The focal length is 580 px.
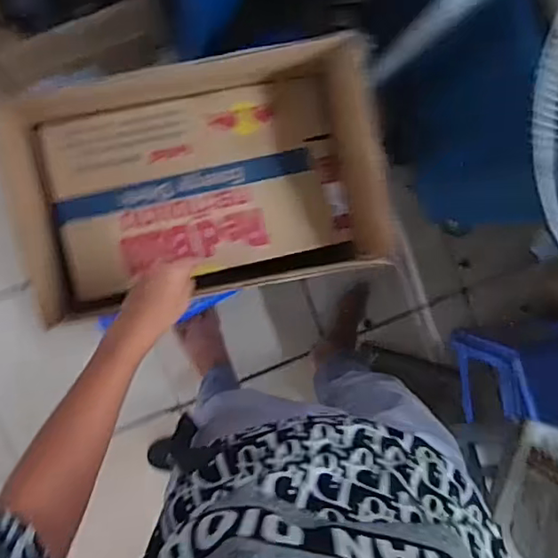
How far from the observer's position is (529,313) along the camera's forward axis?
1.471 metres

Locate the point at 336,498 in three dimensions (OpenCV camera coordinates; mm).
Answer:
(40, 153, 396)

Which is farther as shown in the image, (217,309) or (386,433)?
(217,309)

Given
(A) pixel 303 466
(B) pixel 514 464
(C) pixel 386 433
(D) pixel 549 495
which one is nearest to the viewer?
(A) pixel 303 466

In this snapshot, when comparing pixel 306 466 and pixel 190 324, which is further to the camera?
pixel 190 324

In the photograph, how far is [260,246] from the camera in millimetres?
858

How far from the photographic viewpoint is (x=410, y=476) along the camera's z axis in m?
0.449

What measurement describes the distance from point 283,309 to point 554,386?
702 millimetres

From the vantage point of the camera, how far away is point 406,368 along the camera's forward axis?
1.456m

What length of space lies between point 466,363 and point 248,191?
84.7cm

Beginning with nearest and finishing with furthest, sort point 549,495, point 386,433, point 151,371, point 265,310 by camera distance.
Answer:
point 386,433
point 549,495
point 151,371
point 265,310

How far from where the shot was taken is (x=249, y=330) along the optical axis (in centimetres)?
142.1

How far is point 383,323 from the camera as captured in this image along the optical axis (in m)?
1.434

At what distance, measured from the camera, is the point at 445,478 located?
479 millimetres

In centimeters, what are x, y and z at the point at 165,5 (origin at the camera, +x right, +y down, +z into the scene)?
(-22.6, -54.2, 115.9)

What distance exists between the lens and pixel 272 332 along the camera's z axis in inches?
56.69

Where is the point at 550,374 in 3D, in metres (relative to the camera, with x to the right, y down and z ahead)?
(0.680, 0.240, 1.462)

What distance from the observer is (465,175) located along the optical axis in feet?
4.786

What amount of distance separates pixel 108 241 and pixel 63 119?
0.176 meters

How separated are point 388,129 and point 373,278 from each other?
35.1 cm

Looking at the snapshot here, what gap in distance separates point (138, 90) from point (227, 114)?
0.132m

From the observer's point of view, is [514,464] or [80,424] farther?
[514,464]

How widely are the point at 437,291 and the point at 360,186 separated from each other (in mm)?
804
